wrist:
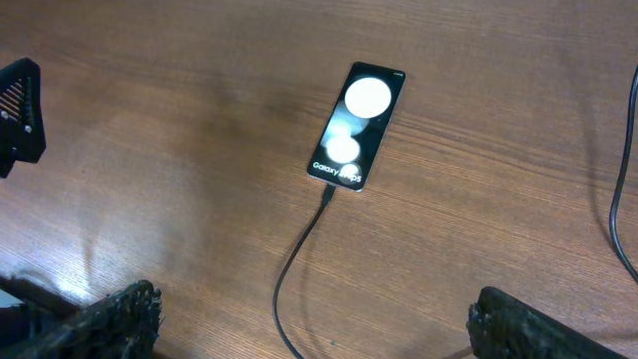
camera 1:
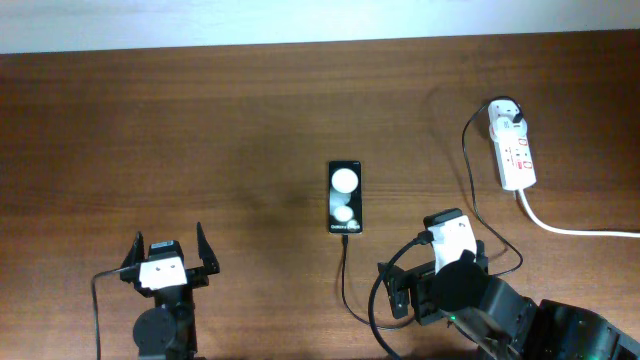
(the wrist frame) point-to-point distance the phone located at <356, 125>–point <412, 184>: 0.10 meters
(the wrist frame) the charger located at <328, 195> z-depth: 0.39 meters
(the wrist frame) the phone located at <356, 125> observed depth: 0.41 meters
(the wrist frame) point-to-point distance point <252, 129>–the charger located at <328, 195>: 0.14 meters
